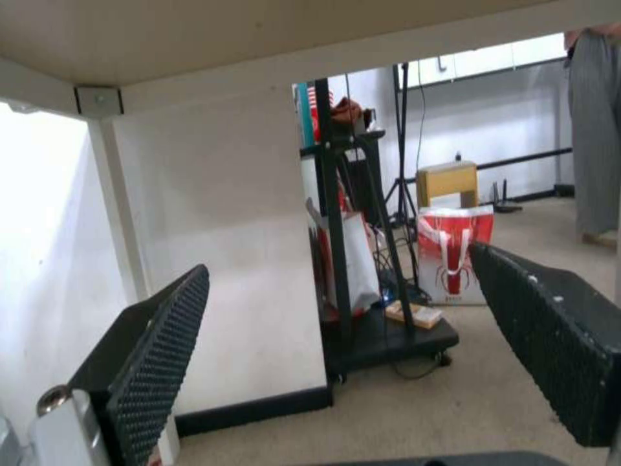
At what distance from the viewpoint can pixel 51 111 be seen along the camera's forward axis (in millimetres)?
550

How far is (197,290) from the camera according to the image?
4.13 inches

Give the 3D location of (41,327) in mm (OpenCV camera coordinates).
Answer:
(-732, 178, 836)

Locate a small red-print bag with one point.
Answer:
(453, 259)

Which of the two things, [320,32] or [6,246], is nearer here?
[320,32]

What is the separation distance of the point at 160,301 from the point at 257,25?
503 mm

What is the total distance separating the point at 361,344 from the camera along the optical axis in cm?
101.0

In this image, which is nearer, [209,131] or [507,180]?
[209,131]

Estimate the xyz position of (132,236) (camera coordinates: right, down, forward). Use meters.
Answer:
(-0.424, -0.004, 0.733)

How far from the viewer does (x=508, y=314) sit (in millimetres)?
97

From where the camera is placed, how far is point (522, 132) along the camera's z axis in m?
2.921

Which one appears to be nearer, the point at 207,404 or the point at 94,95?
the point at 94,95

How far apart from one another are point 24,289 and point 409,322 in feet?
3.611

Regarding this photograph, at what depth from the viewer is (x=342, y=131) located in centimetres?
95.9

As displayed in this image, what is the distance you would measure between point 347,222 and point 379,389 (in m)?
0.412

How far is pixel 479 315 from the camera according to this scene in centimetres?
122.4

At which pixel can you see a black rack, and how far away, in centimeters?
(336, 259), 97.8 centimeters

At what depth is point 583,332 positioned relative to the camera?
0.071 metres

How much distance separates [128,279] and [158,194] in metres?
0.175
